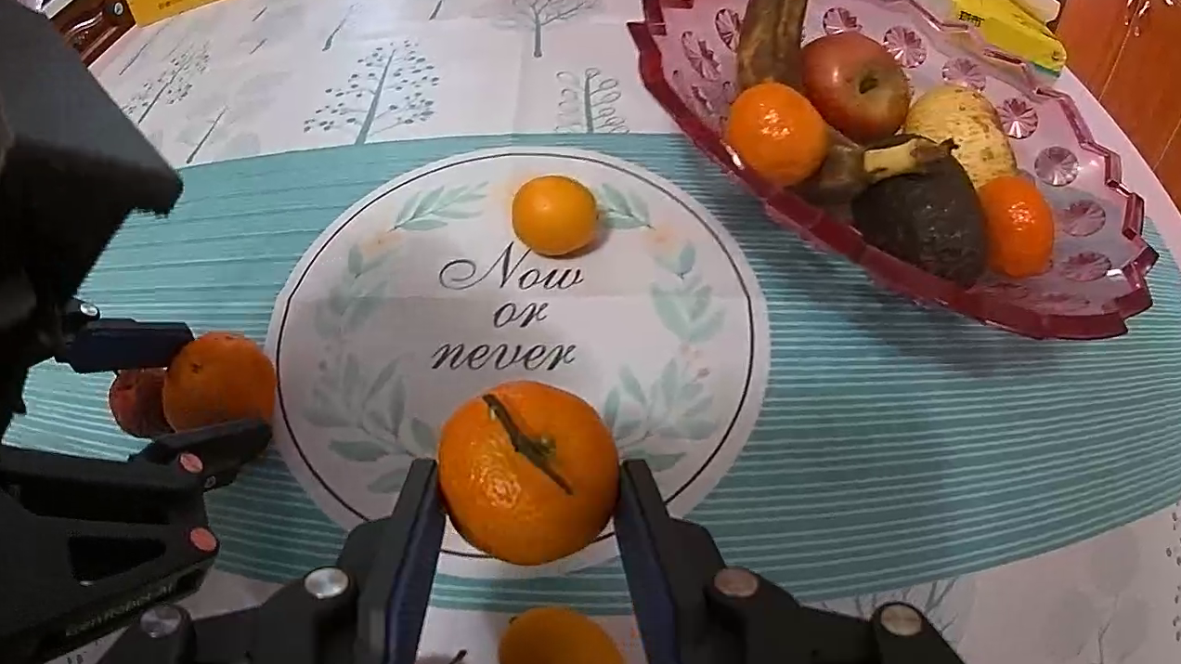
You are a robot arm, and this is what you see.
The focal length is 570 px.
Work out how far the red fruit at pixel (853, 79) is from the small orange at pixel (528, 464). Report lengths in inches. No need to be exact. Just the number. 10
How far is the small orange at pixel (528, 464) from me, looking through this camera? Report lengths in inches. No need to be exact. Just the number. 4
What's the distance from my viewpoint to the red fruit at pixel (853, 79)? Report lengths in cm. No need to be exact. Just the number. 22
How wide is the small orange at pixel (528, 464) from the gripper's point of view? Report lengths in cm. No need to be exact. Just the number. 4
